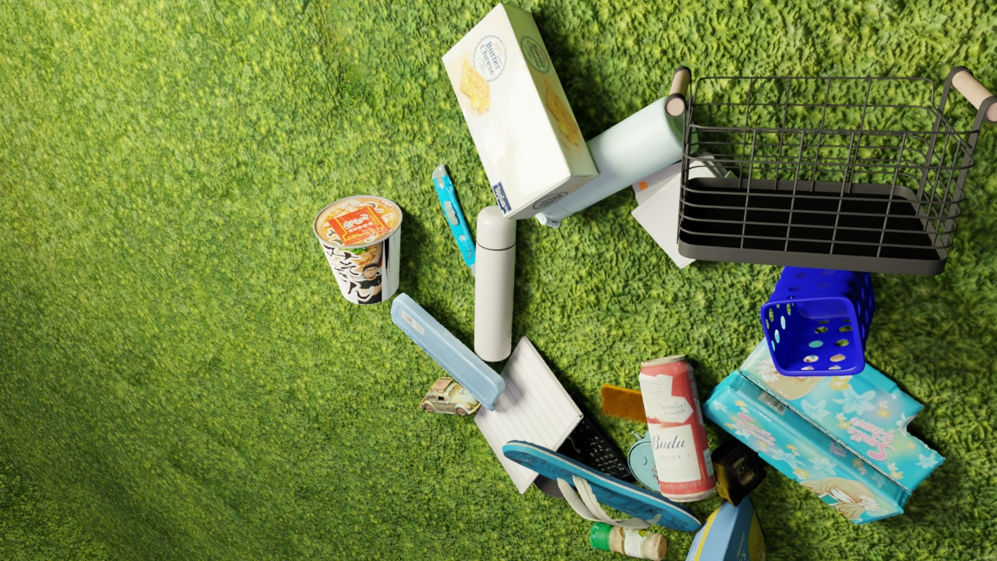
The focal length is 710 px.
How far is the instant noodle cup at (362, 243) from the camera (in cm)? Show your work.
Edge pixels: (359, 195), (359, 304)
Physical size: about 15.7 cm
Size in the image = 304 - 195 = 109 px
Depth = focal length * physical size / size in the image = 710 * 15.7 / 109 = 102.3 cm
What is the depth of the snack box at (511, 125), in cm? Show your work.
Edge pixels: (478, 23), (554, 203)
Physical size: about 21.5 cm
Size in the image = sqrt((554 - 478)^2 + (203 - 23)^2) = 195 px
Depth = focal length * physical size / size in the image = 710 * 21.5 / 195 = 78.3 cm
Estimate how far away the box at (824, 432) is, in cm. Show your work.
Edge pixels: (744, 361), (919, 484)
Physical size: about 24.2 cm
Size in the image = sqrt((919 - 744)^2 + (484 - 361)^2) = 214 px
Depth = focal length * physical size / size in the image = 710 * 24.2 / 214 = 80.3 cm
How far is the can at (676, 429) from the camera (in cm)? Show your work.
Edge pixels: (662, 358), (691, 501)
Physical size: about 17.9 cm
Size in the image = sqrt((691 - 662)^2 + (501 - 358)^2) = 146 px
Depth = focal length * physical size / size in the image = 710 * 17.9 / 146 = 87.0 cm
